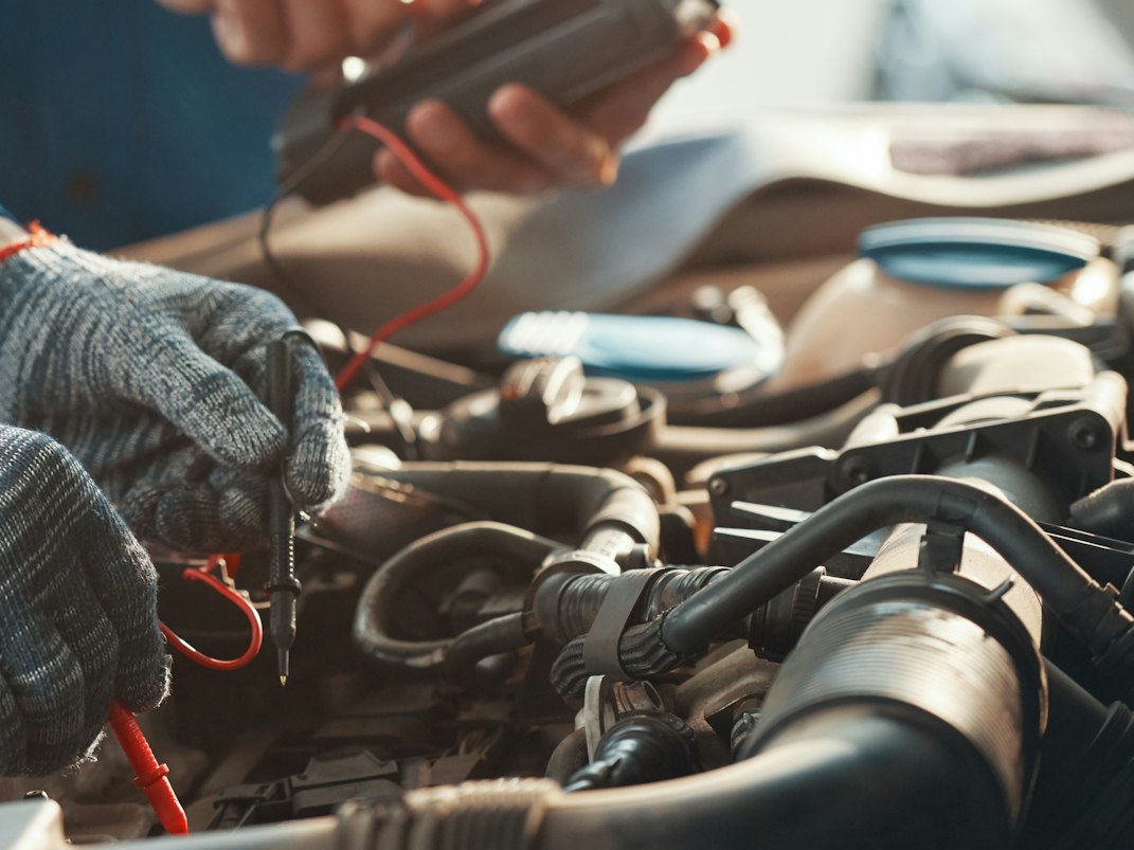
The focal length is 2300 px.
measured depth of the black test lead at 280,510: 31.6 in
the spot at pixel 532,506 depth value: 34.7 in
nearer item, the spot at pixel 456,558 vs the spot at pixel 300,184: The spot at pixel 456,558
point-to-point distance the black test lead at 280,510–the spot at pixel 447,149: 13.2 in
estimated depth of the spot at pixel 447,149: 43.4 in
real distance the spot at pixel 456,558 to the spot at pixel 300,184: 13.4 in
